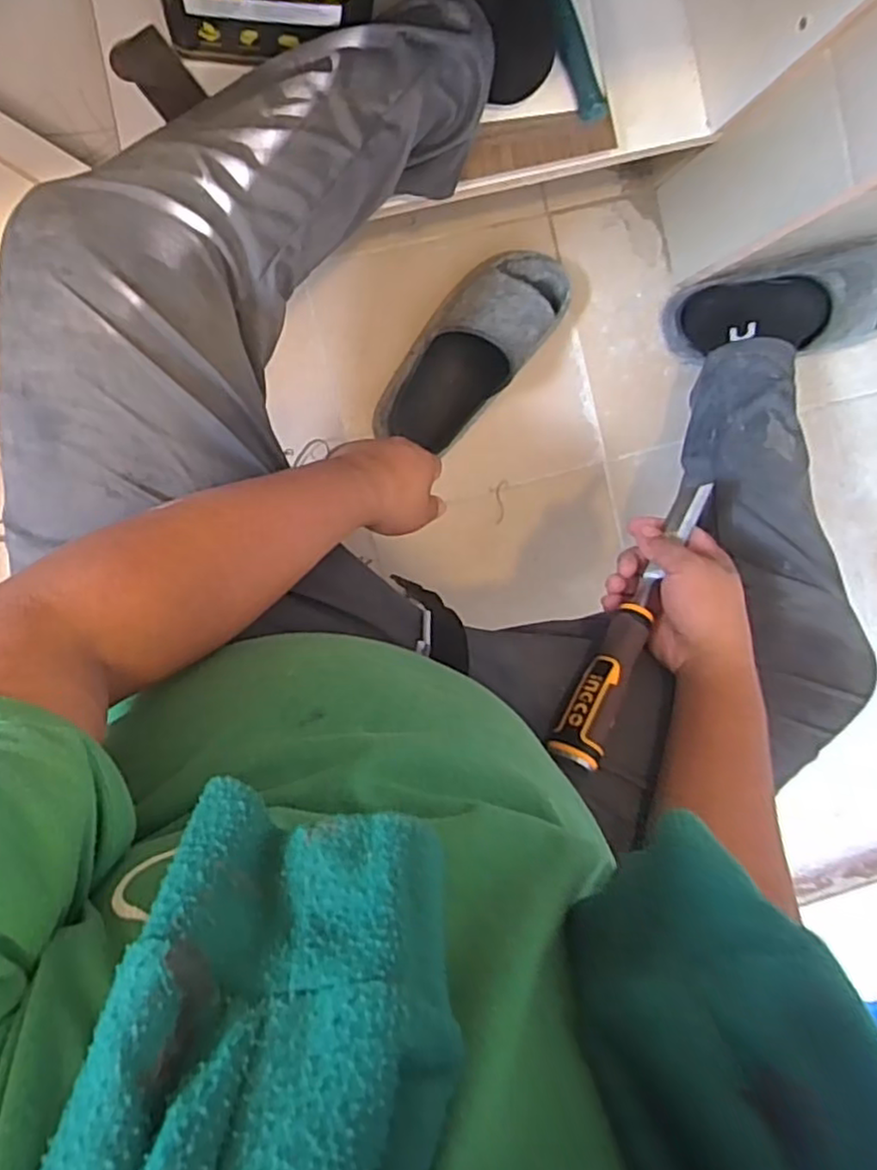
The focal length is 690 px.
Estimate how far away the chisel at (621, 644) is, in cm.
53.5
